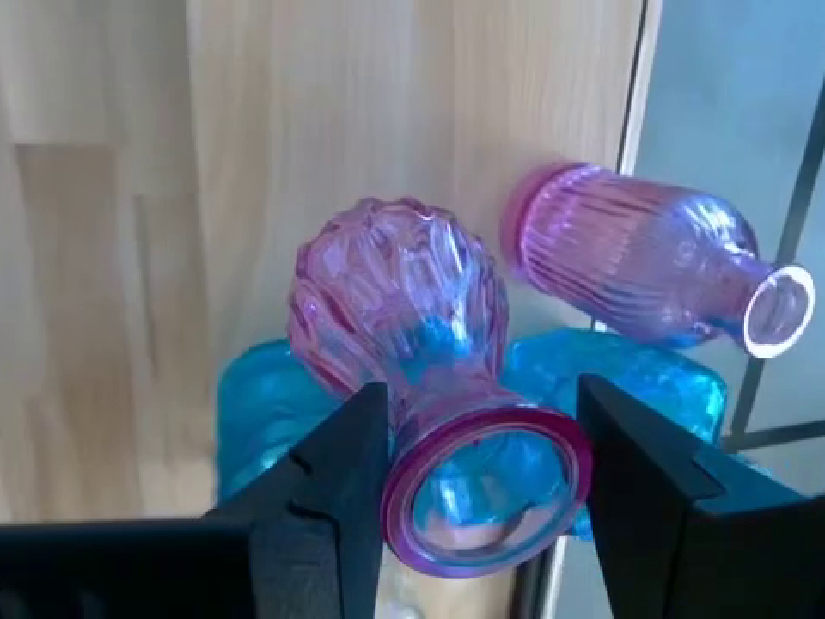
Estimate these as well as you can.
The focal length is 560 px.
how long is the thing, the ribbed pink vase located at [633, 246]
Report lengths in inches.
about 5.2 in
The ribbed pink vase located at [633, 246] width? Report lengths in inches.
about 2.3 in
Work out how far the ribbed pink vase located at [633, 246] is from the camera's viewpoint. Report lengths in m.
about 0.207 m
